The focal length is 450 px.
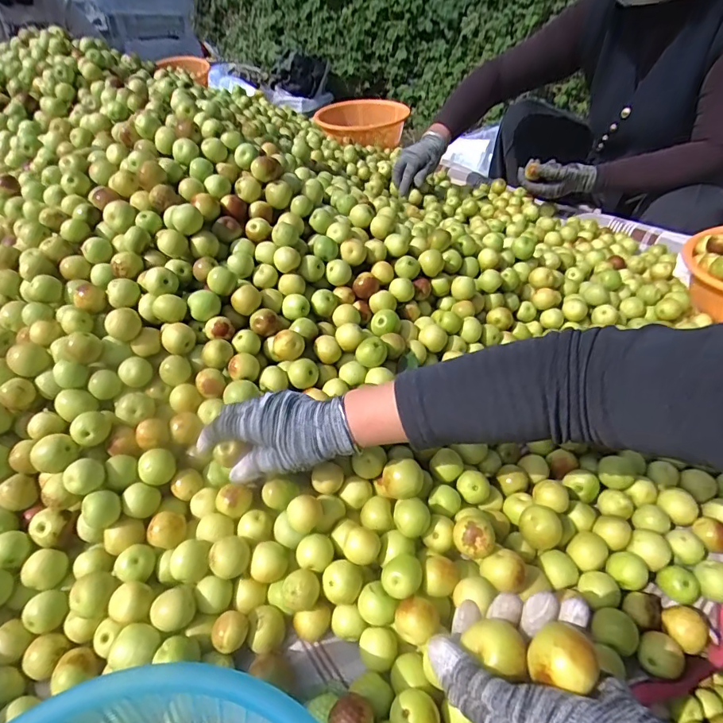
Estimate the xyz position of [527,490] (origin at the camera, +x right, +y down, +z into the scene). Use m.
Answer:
(0.176, 0.137, 0.479)

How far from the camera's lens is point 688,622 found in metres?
0.37

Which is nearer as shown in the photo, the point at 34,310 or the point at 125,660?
the point at 125,660

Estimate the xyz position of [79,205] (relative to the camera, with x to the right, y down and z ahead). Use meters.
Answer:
(-0.355, -0.197, 0.570)

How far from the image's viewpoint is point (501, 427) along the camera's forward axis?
0.34m

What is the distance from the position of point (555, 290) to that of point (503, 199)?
42.0 centimetres

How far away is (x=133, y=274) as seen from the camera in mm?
523

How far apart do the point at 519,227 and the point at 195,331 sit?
670 mm

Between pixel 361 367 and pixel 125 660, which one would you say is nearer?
pixel 125 660

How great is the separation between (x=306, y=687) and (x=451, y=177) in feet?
3.60

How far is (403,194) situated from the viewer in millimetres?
975

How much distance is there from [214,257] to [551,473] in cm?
46.6

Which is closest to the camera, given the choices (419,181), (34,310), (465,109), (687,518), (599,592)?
(599,592)

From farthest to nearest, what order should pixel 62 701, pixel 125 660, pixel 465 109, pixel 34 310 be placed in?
pixel 465 109
pixel 34 310
pixel 125 660
pixel 62 701

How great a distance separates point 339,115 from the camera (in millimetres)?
1308

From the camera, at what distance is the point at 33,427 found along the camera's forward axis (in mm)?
445

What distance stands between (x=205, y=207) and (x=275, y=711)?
506mm

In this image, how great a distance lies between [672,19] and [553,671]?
1050 millimetres

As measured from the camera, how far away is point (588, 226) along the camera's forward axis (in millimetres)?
899

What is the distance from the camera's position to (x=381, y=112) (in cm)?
128.9

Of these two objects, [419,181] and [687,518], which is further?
[419,181]

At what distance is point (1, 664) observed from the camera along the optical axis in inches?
14.36

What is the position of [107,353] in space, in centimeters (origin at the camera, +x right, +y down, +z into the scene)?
(-26.9, -0.9, 47.8)
